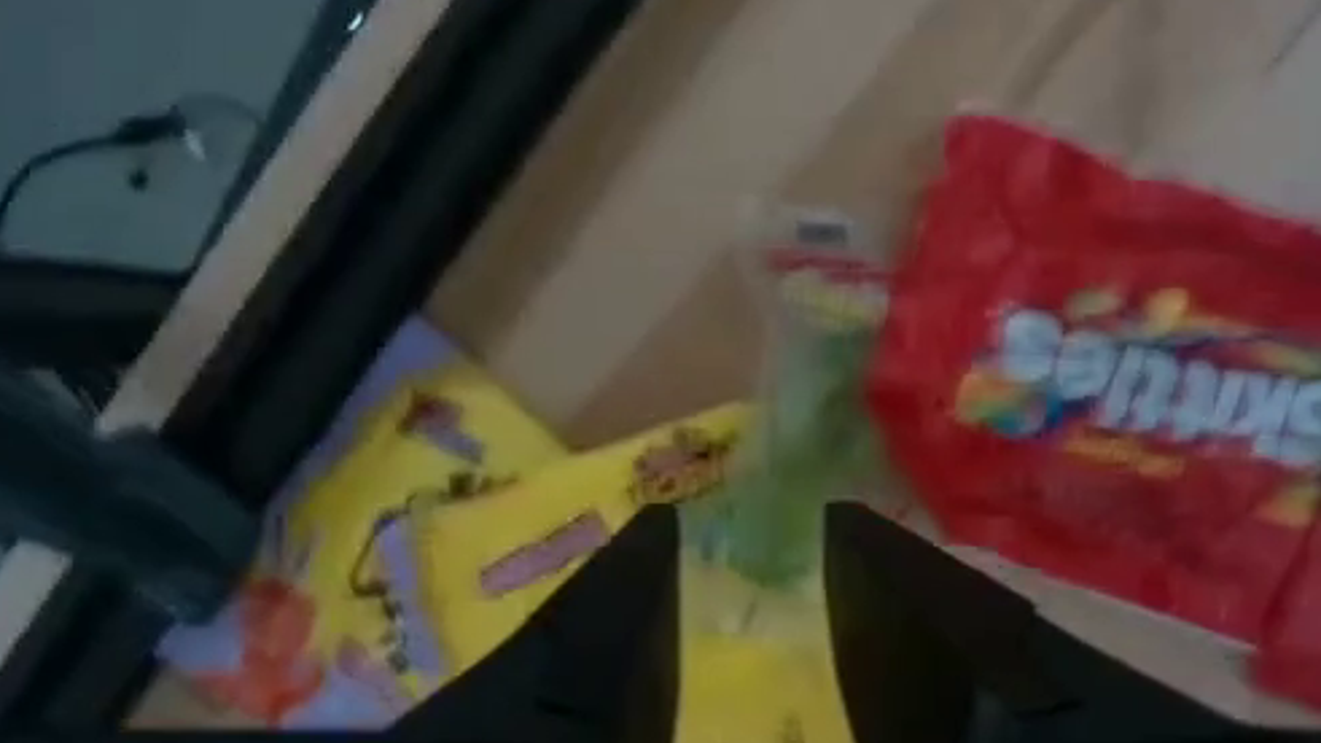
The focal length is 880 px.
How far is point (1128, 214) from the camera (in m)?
0.139
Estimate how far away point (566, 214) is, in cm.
15.9
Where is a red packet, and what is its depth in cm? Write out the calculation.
Position in the image: (1147, 335)
Edges: (1061, 575), (1195, 188)
Span in pixels = √((1195 - 1061)² + (575 - 188)²) = 410 px
Actual span ≈ 6.7 cm
Depth = focal length · actual span / span in pixels = 880 · 6.7 / 410 = 14.4 cm
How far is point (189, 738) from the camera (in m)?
0.036
